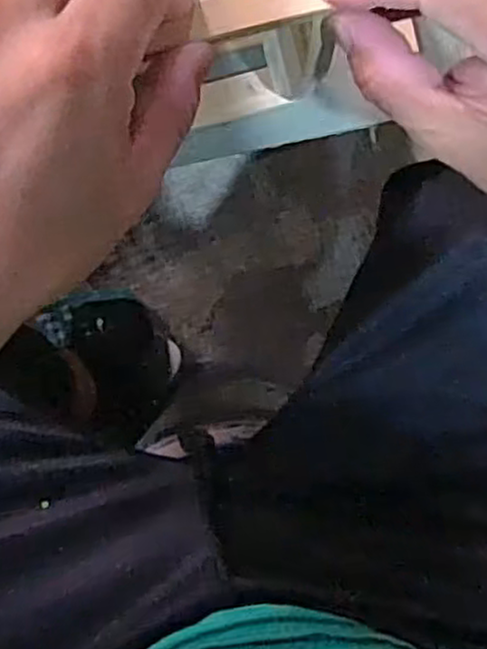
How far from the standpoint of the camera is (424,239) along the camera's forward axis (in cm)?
46.0

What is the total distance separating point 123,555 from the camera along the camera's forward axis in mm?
456

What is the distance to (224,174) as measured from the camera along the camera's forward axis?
2.973 feet

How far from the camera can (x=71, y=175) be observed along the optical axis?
19.6cm

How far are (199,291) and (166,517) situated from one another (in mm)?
499

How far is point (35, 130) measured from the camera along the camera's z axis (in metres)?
0.185

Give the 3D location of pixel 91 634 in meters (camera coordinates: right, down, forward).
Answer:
(-0.085, 0.166, 0.441)

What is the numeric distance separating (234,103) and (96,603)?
0.984ft

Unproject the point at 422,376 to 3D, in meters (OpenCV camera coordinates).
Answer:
(0.105, 0.027, 0.443)

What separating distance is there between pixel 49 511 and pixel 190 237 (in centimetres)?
52.0

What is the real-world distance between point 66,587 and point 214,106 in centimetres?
29.2

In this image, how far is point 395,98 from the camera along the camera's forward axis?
241mm

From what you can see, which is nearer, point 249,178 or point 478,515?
point 478,515

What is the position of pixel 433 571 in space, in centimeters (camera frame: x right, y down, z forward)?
(10.0, 12.5, 42.3)

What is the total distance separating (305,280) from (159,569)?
518 millimetres

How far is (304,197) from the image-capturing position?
89.6cm

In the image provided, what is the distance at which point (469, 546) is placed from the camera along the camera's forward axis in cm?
41.9

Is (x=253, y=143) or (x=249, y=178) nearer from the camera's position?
(x=253, y=143)

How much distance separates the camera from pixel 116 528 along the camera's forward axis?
0.460 metres

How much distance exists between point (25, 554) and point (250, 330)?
52.4 cm
